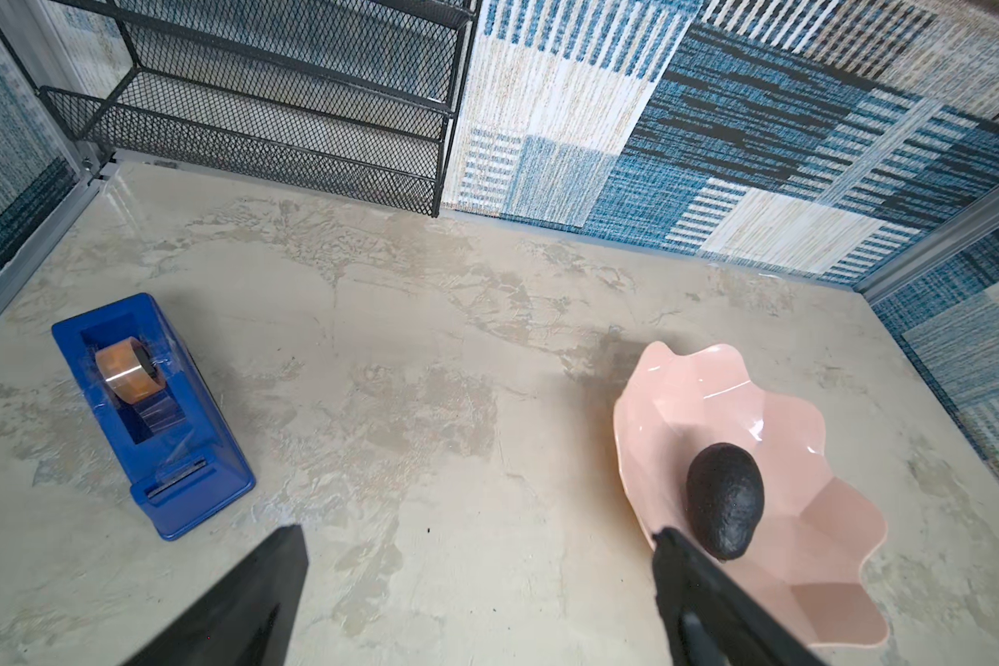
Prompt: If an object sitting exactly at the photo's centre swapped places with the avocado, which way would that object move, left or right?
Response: right

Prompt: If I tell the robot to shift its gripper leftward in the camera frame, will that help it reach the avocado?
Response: no

